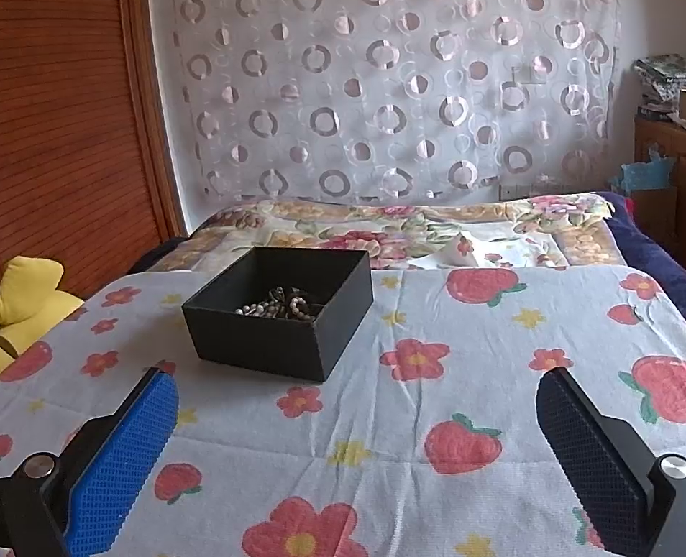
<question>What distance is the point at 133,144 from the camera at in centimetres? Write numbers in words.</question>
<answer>One hundred twenty-six centimetres.</answer>
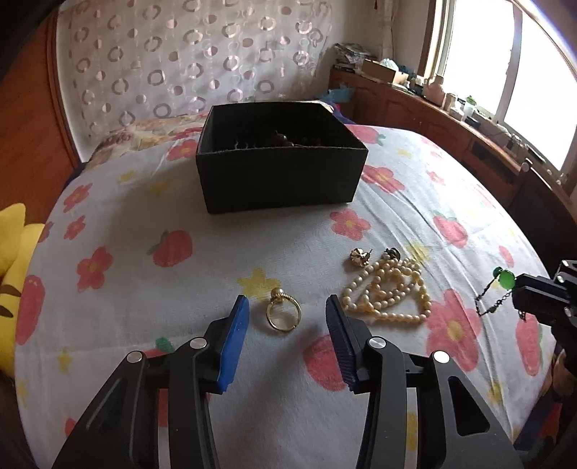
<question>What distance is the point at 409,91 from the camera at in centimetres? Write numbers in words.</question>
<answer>One hundred eighteen centimetres.</answer>
